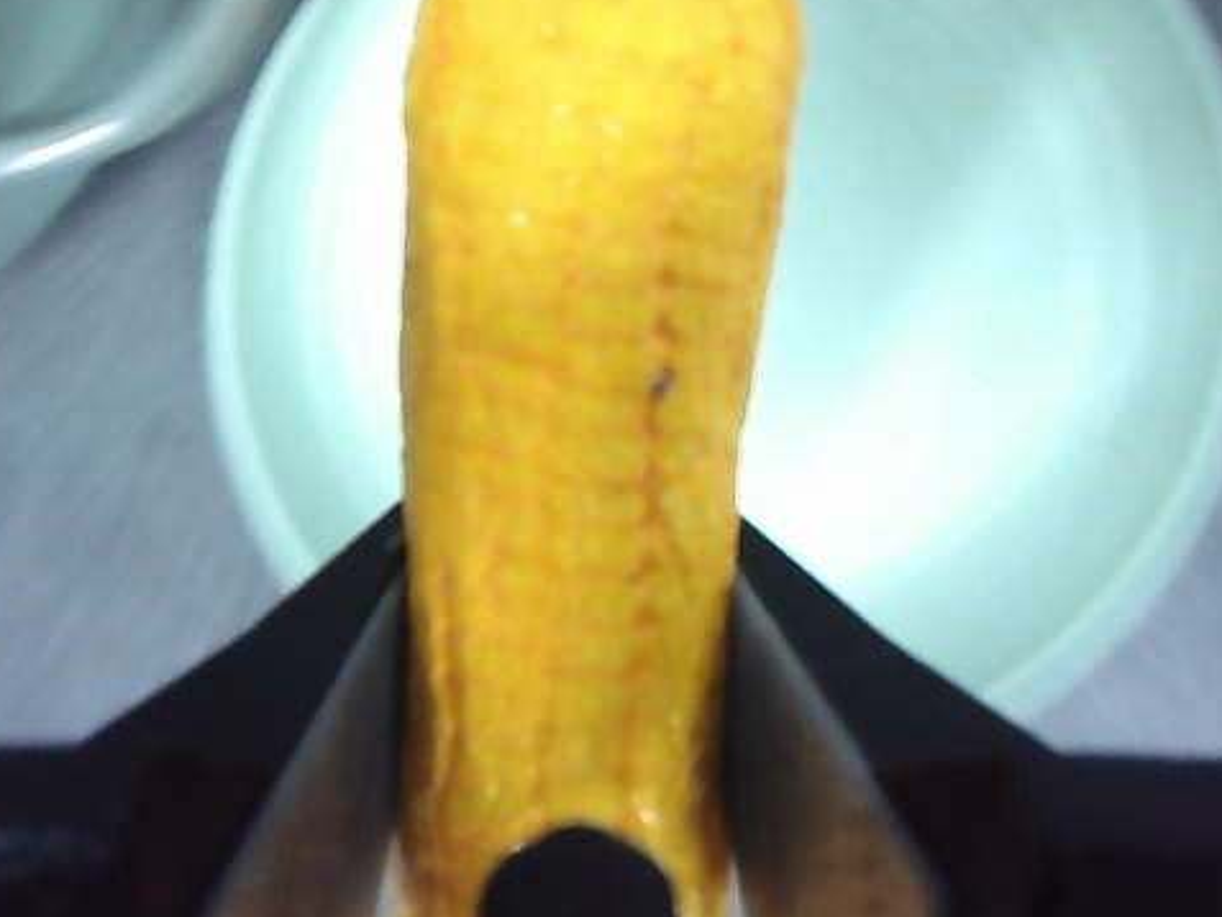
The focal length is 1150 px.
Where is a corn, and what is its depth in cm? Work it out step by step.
Location: (605, 55)
Opposite edges: (404, 397), (745, 403)
Size in the image = sqrt((745 - 404)^2 + (403 - 397)^2) = 341 px
Physical size ≈ 3.0 cm
Depth = focal length * physical size / size in the image = 1150 * 3.0 / 341 = 10.1 cm
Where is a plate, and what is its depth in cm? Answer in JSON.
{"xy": [1015, 324], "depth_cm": 24.0}
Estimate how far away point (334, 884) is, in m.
0.093
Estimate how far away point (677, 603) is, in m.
0.097
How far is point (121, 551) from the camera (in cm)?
25.0
